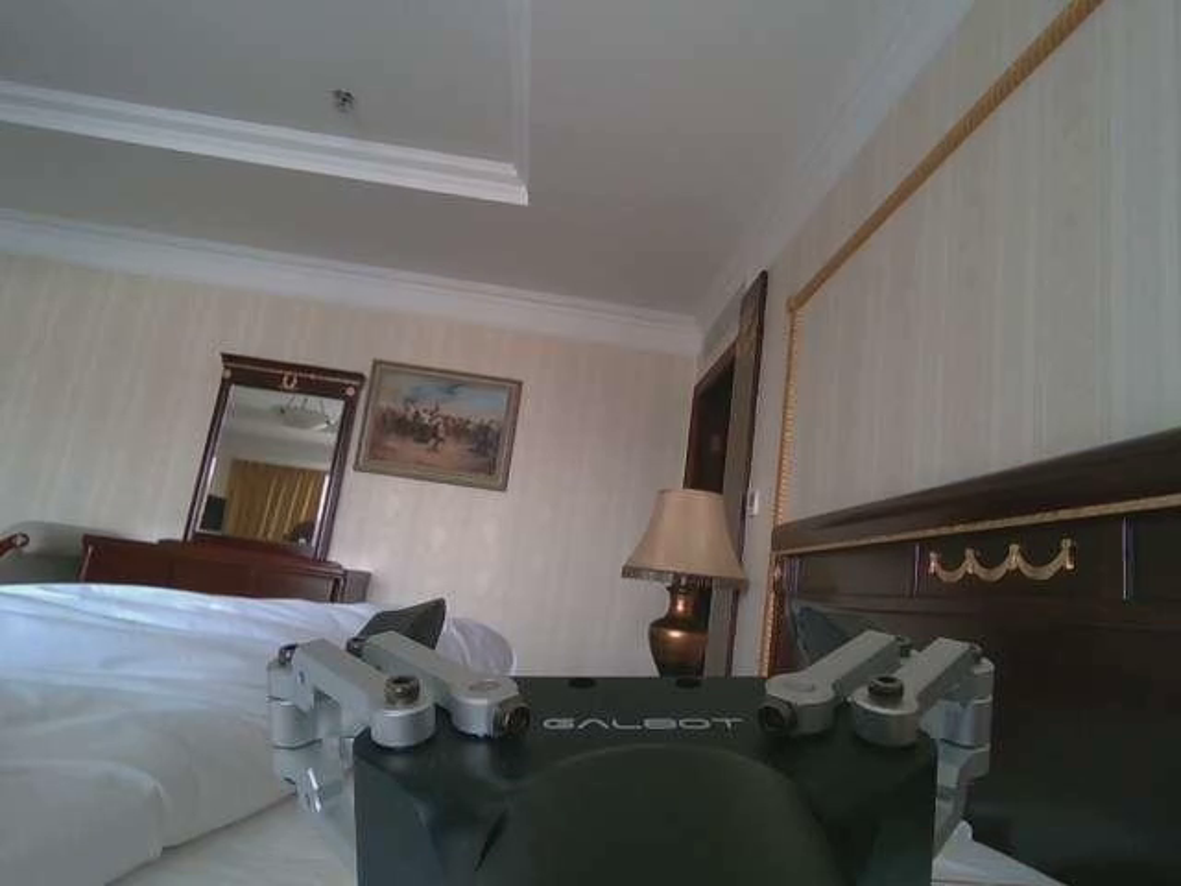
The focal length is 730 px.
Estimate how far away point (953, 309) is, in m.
1.375
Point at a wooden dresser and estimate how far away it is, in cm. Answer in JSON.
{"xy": [235, 571], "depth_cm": 306.9}
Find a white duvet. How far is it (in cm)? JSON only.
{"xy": [133, 687], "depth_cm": 83.2}
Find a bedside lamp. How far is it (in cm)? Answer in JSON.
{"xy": [687, 549], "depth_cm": 232.7}
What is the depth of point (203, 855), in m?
0.771
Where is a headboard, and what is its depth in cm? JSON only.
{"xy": [1047, 562], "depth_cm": 95.6}
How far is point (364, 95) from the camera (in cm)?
259.4
